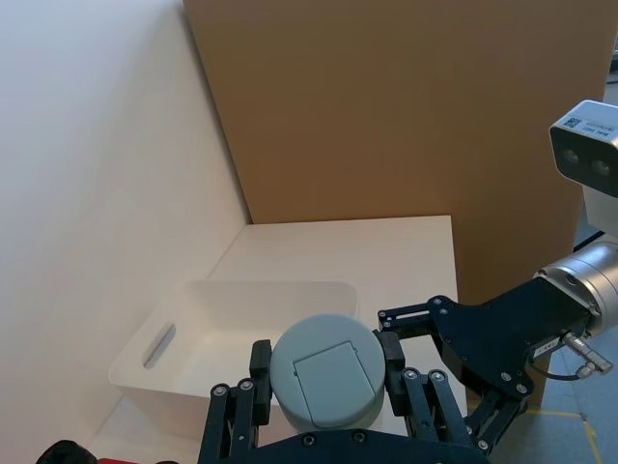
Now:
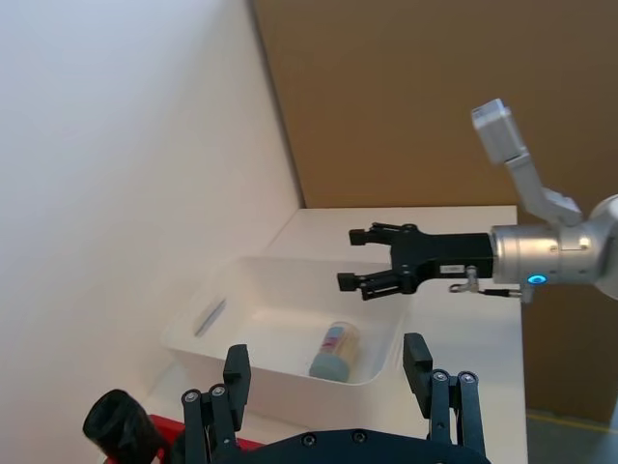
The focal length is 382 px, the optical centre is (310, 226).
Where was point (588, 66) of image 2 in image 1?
[503, 88]
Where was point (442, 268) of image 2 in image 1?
moved
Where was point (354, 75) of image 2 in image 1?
[294, 95]
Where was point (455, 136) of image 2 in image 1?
[392, 152]
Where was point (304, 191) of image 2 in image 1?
[249, 207]
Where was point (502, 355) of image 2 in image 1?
hidden
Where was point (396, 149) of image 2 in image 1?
[338, 164]
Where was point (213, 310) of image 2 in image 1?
[163, 339]
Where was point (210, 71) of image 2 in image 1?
[147, 92]
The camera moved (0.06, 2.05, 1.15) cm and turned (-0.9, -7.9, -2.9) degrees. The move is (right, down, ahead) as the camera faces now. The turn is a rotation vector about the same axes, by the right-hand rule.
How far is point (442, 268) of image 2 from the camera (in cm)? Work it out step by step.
Same point in image 1: it moved, so can't triangulate
Estimated depth: about 36.3 cm
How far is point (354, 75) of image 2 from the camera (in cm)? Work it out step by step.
Same point in image 1: (294, 95)
Lens distortion: small
With the camera's turn undone = (294, 95) rotated by (0.9, 7.9, 2.9) degrees = (354, 88)
Parallax in y = 88 - 75 = 13 px
Pixels from centre = 88 - 226 = -138 px
Depth = (focal length * move down - pixels from centre * move ahead) / parallax = (382 * 2.05 - (-138) * 1.15) / 13 = (783.1 - (-158.7)) / 13 = 941.8 / 13 = 72.4 cm
